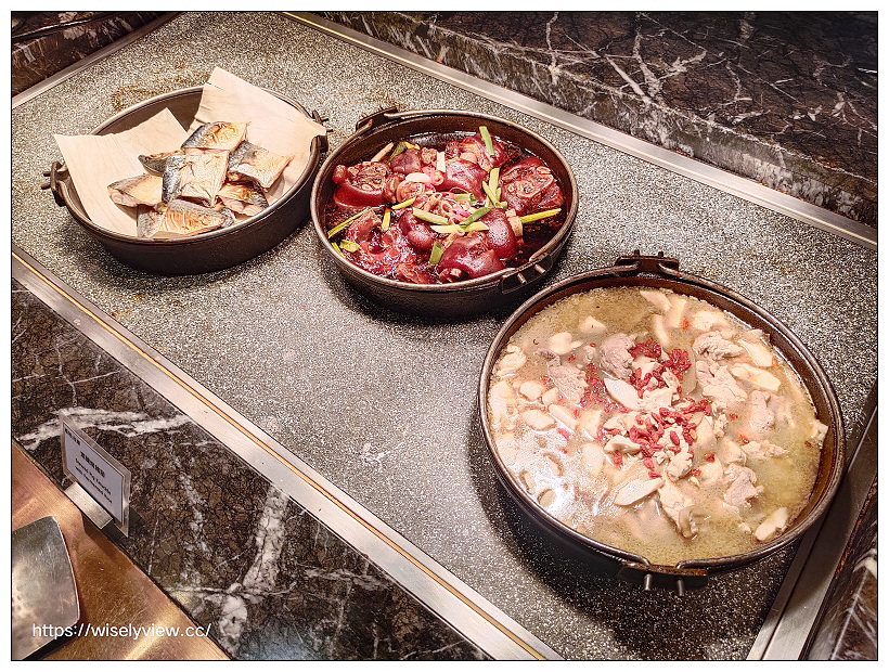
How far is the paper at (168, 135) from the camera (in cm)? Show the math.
Endpoints: (92, 223), (325, 126)
True span ≈ 36.2 cm
Apparent span = sqrt((325 - 92)^2 + (223 - 126)^2) = 252 px
Focal length ≈ 640 px
Distance from the camera = focal length * true span / apparent span = 640 * 36.2 / 252 = 91.9 cm
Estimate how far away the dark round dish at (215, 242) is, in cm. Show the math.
Endpoints: (43, 174), (315, 174)
True span ≈ 39.7 cm
Apparent span = 315 - 43 = 272 px
Distance from the camera = focal length * true span / apparent span = 640 * 39.7 / 272 = 93.4 cm
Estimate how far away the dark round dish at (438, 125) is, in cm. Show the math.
Endpoints: (310, 209), (579, 209)
True span ≈ 36.7 cm
Apparent span = 579 - 310 = 269 px
Distance from the camera = focal length * true span / apparent span = 640 * 36.7 / 269 = 87.3 cm
